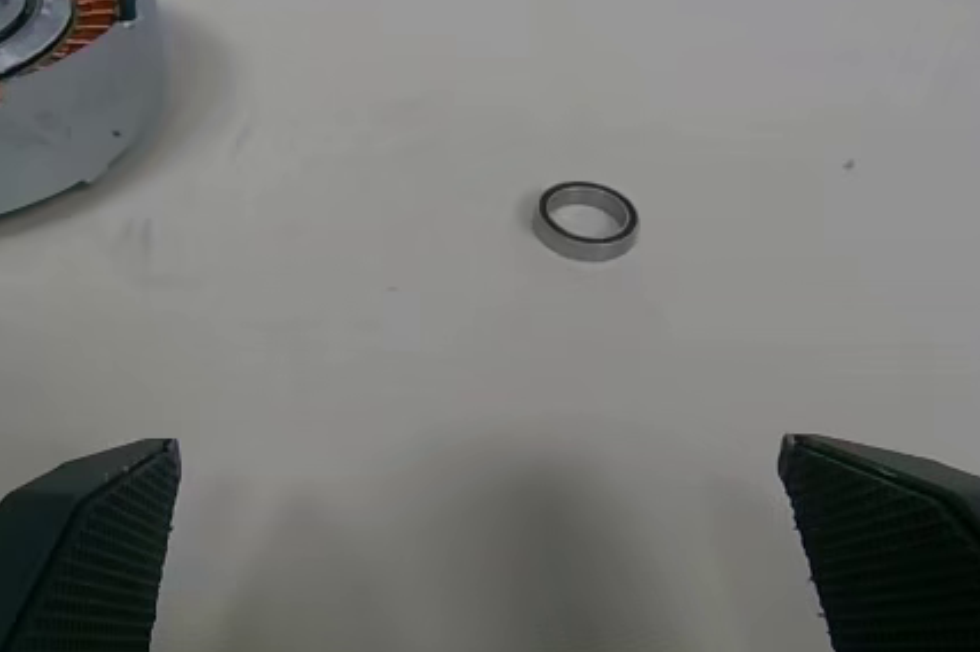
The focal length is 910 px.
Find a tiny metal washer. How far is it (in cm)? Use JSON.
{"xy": [574, 193], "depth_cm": 18.5}
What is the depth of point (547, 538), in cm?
13.5
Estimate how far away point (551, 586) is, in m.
0.129
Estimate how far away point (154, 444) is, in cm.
10.0
